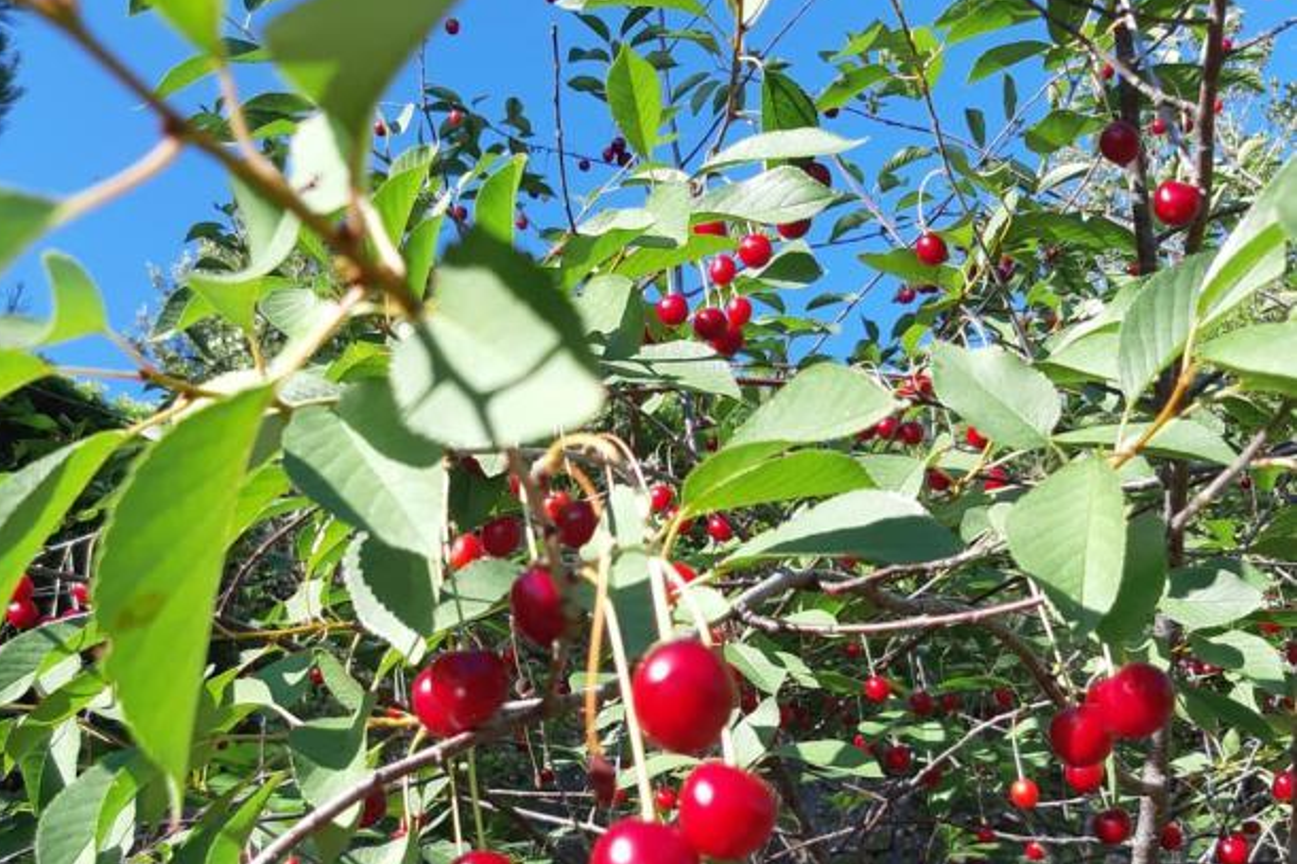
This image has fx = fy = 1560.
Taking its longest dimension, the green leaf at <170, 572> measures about 5.4 cm.
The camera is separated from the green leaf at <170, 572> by 21.2 cm.
